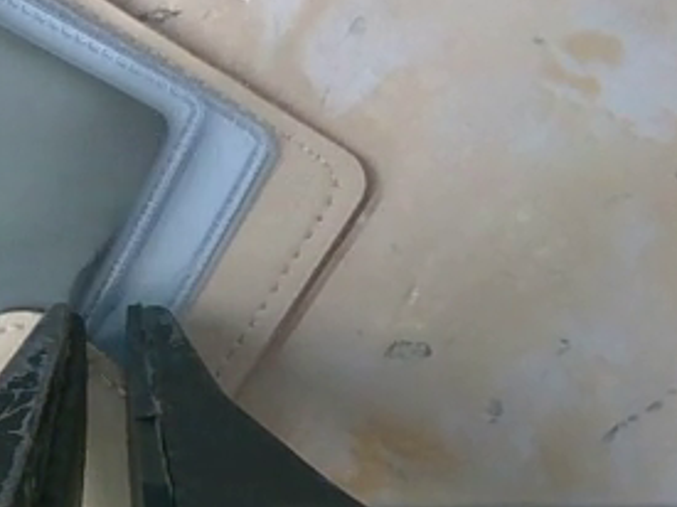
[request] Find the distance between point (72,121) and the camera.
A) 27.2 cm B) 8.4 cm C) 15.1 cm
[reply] C
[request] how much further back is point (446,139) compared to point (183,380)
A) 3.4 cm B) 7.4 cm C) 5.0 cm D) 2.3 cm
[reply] A
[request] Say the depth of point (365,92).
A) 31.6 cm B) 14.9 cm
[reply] B
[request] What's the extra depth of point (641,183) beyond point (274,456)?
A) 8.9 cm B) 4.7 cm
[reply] B
